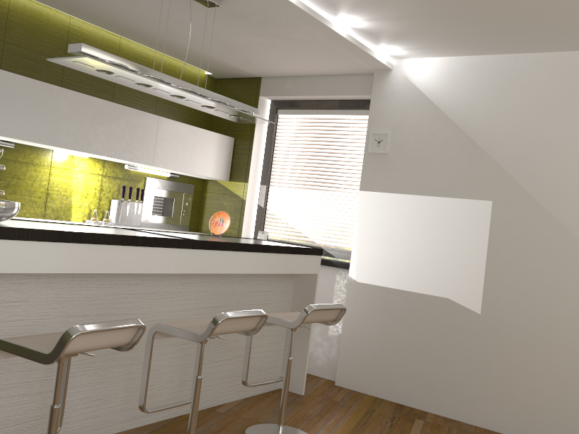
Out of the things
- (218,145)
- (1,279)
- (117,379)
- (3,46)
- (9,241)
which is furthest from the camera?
(218,145)

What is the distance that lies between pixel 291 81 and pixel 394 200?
1606 millimetres

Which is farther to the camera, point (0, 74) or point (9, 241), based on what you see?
point (0, 74)

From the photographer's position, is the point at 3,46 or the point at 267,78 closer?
the point at 3,46

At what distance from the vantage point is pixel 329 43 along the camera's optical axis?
4.69m

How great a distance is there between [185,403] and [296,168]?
3.15 metres

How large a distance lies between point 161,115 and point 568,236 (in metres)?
3.56

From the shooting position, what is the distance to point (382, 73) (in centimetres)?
527

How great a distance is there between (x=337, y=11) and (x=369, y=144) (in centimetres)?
133

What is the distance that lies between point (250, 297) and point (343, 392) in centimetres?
125

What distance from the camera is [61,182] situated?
16.1ft

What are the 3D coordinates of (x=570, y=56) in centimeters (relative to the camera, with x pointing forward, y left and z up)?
(451, -198, 113)

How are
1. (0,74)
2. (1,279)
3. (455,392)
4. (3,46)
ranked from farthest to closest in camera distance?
(455,392)
(3,46)
(0,74)
(1,279)

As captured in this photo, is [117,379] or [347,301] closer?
[117,379]

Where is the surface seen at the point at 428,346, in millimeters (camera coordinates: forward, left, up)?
(4891, -1069, -997)

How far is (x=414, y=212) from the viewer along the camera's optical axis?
198 inches

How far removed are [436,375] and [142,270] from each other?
8.60 ft

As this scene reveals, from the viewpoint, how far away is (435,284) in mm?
4901

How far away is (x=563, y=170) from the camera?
4.47 meters

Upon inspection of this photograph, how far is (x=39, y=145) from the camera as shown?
4.52m

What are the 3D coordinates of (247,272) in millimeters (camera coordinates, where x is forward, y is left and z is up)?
(4069, 274, -358)

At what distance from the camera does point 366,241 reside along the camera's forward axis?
524 centimetres

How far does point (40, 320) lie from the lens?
3.02 meters
